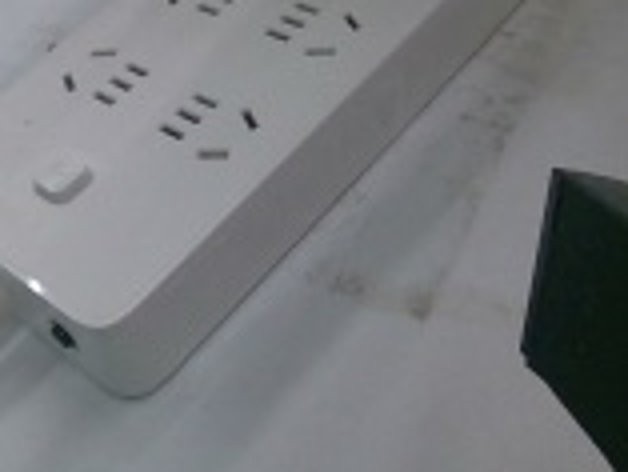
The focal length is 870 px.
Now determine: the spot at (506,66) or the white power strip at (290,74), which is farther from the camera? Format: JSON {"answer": "spot at (506,66)"}
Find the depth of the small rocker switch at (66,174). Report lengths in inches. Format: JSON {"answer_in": 8.1}
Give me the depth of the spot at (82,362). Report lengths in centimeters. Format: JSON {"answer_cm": 19.9}
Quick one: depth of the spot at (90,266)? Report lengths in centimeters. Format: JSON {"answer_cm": 18.9}
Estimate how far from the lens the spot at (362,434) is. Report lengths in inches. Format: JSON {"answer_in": 7.5}
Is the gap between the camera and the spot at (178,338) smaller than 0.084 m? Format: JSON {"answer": false}
